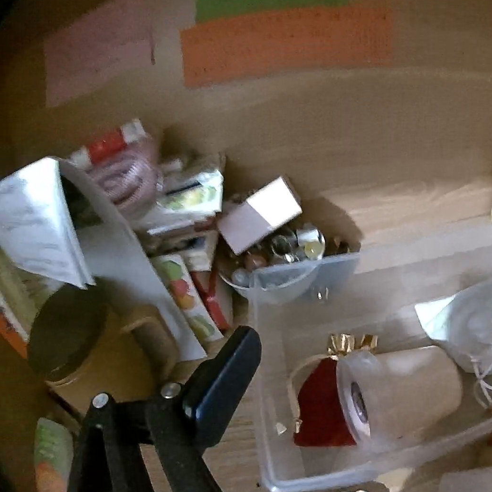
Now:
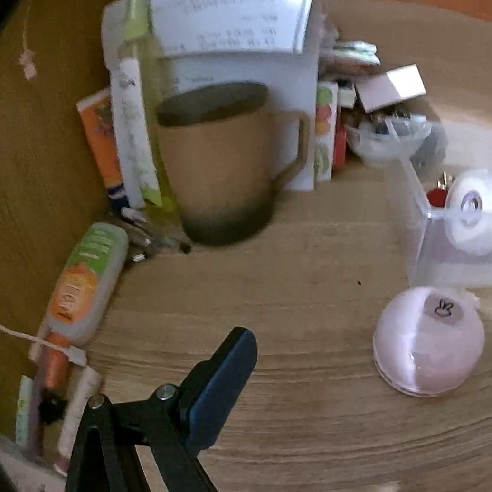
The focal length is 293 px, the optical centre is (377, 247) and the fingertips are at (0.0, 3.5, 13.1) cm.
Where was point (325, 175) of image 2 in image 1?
[214, 335]
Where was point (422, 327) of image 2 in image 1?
out of view
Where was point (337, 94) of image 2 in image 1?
[186, 264]
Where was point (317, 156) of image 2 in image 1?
[196, 326]
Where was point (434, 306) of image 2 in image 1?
out of view
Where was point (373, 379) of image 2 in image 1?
out of view
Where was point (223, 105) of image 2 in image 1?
[72, 353]
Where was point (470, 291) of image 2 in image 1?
[372, 487]
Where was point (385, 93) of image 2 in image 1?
[253, 227]
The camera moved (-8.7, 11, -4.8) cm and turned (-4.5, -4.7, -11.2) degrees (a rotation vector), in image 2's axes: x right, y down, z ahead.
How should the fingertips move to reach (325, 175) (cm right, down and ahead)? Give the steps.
Match in image 1: (214, 335)
Lens distortion: too large to triangulate
Estimated depth ≈ 29.7 cm
Right of the camera ≈ -5.5 cm
Down from the camera ≈ -7.6 cm
Offset = (right, down, depth) − fingertips = (-5.5, -7.6, 29.7) − (0.0, 3.5, 13.1) = (-5.5, -11.1, 16.6) cm
Between the fingers? no
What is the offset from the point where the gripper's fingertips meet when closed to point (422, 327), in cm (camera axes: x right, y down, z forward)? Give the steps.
Match in image 1: out of view, so can't triangulate
Estimated depth ≈ 13.6 cm
Right of the camera ≈ 2.2 cm
Down from the camera ≈ 3.9 cm
Offset = (right, down, depth) − fingertips = (2.2, 3.9, 13.6) − (0.0, 3.5, 13.1) = (2.2, 0.4, 0.5) cm
Between the fingers? maybe
